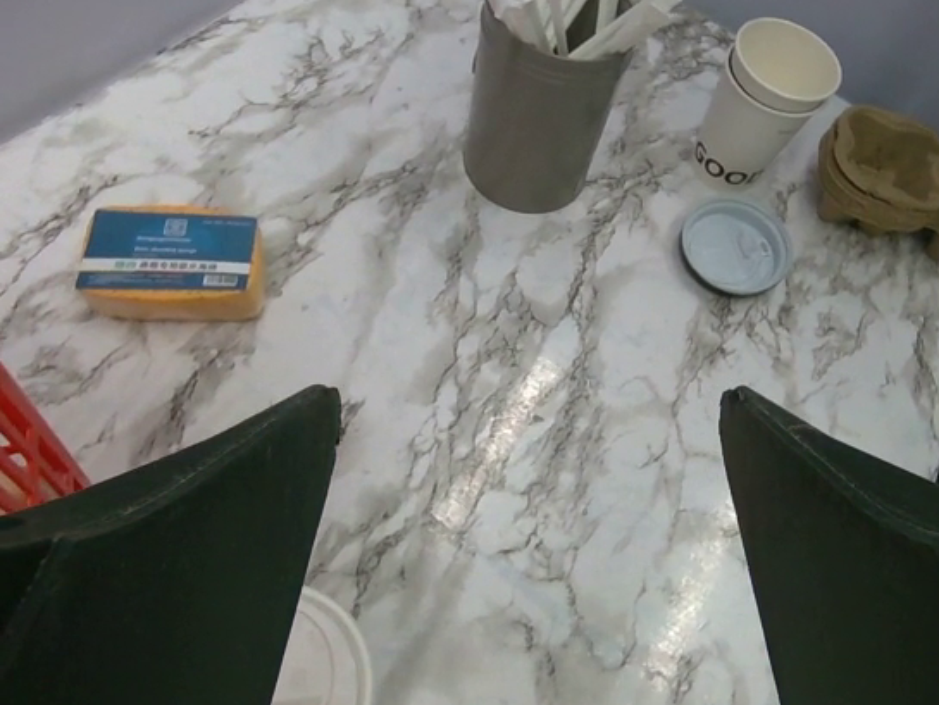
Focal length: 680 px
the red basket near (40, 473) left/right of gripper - left
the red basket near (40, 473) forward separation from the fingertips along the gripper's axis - 57 millimeters
